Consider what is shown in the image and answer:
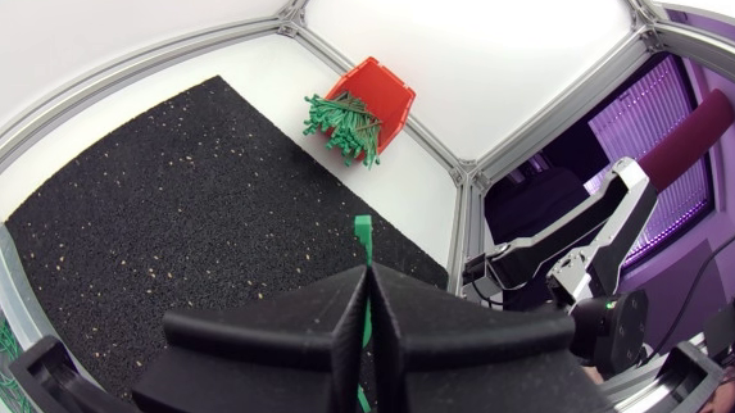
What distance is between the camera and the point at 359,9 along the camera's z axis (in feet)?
2.11

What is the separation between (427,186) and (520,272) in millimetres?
346

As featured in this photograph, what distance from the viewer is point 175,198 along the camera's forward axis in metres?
0.30

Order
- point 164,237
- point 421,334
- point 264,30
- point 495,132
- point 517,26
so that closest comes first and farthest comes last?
point 421,334 → point 164,237 → point 517,26 → point 264,30 → point 495,132

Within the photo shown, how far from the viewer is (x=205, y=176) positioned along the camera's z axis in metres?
0.35

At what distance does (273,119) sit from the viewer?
1.628ft

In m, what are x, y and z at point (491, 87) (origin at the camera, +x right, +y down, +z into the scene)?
(0.331, -0.311, 0.675)

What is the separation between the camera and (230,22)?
508 mm

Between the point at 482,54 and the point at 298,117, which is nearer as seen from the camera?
the point at 298,117

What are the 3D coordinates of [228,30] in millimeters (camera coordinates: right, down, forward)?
(-302, -378, 493)

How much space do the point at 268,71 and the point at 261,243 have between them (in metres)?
0.41

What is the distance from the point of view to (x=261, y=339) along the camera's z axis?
1.58 inches

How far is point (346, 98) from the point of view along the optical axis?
63.4cm

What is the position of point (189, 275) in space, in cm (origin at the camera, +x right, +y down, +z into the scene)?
(-19.8, 7.9, 27.5)

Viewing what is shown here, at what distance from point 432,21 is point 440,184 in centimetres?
43.1

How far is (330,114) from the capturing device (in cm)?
44.0

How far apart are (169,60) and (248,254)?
15.12 inches

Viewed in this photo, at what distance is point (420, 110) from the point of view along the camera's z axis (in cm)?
78.2

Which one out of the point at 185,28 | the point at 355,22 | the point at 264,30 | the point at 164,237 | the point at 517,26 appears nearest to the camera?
the point at 164,237

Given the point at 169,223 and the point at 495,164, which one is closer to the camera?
the point at 169,223

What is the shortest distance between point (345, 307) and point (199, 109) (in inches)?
17.80

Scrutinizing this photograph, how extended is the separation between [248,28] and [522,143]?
0.76 m

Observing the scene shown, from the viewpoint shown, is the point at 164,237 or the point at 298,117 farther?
the point at 298,117
